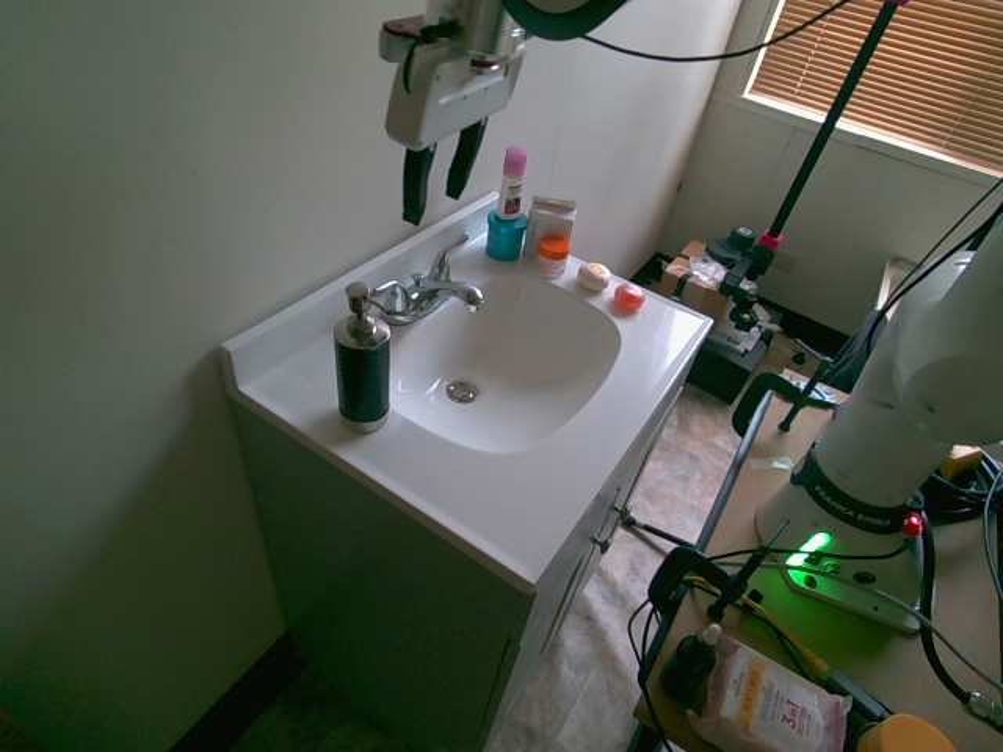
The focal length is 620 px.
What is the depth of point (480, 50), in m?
0.537
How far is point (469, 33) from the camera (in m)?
0.526
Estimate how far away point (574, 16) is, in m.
0.423
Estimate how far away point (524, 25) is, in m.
0.449
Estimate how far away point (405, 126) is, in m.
0.530
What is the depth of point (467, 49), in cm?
53.5
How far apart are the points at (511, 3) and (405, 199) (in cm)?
23.6
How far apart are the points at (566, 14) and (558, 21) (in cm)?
0.8
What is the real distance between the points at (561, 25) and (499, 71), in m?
0.210
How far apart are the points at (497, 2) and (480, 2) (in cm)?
1.5
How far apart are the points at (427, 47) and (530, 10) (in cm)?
11.8
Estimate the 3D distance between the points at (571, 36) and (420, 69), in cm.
13.2
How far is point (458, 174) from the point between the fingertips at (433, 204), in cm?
4.7
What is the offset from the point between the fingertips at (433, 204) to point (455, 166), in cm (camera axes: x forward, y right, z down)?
0.9, 2.3, -4.4
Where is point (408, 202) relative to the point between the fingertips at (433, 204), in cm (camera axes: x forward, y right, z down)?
-4.8, -2.0, 1.2
